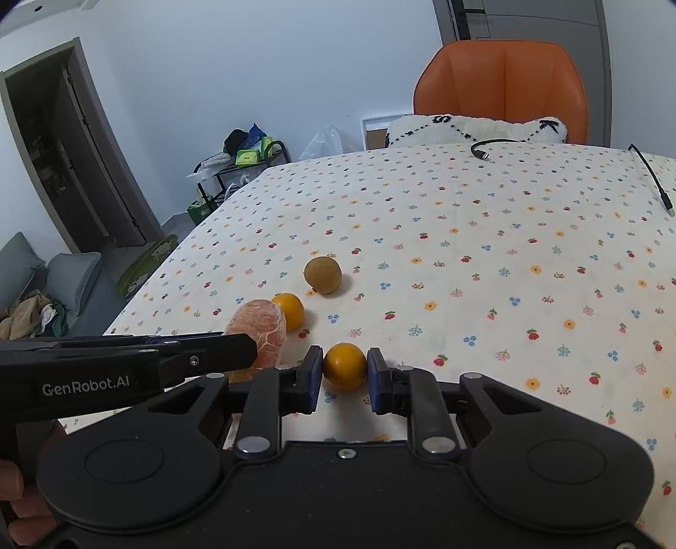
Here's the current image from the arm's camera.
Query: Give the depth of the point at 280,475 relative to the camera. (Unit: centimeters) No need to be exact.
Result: Looks like 5 cm.
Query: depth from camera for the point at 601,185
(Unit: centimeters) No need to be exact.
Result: Close to 25 cm.
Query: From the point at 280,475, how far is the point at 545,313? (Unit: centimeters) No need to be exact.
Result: My estimate is 17 cm.
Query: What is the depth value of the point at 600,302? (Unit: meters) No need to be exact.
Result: It's 0.15 m away.
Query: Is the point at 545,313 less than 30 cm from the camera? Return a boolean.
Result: true
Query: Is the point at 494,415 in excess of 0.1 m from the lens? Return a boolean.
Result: false
